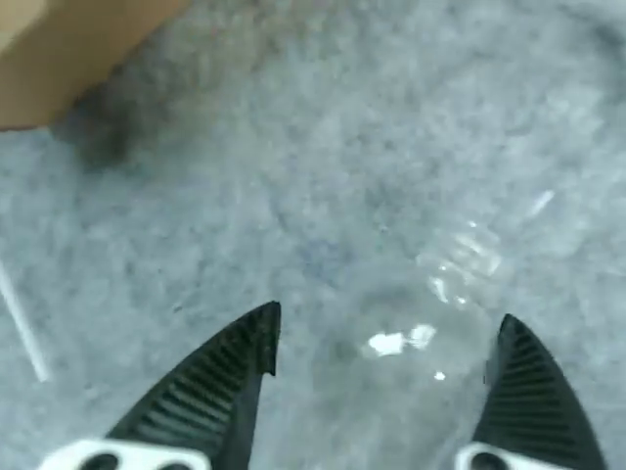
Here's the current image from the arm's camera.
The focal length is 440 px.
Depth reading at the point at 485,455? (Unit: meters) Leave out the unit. 0.073
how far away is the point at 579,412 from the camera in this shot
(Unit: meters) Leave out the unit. 0.082
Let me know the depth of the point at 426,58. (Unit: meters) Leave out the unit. 0.104
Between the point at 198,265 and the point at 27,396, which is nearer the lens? point at 198,265
